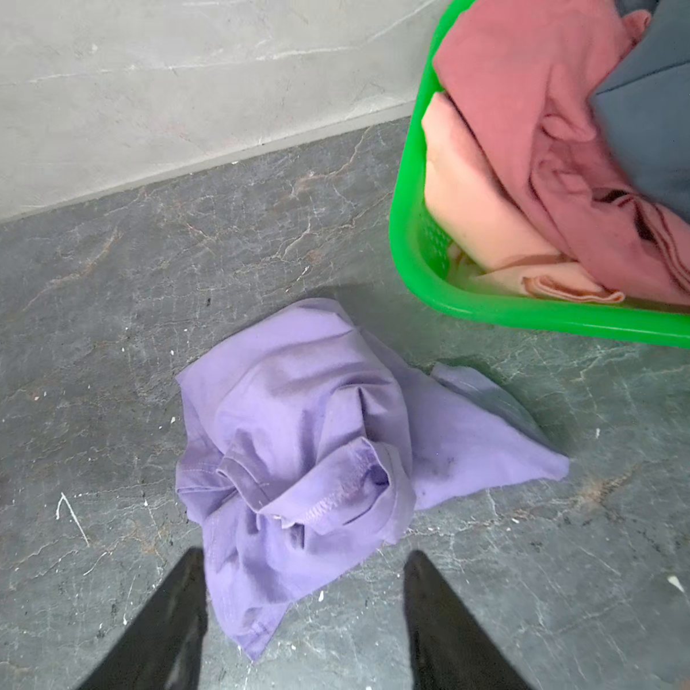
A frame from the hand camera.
Work out where to send the fingers, relative to themselves, to reach the basket located at (418, 240). Give it in centimetres. No need to be exact.
8 to the right / 3 up / 19 forward
what sideways move puts the gripper in line with the cloth located at (330, 441) in centimetres? No need to be exact.
2 to the right
How far must I push the gripper forward so the fingertips line up with the cloth located at (330, 441) in centimetres? No need to be exact. Digits only.
12
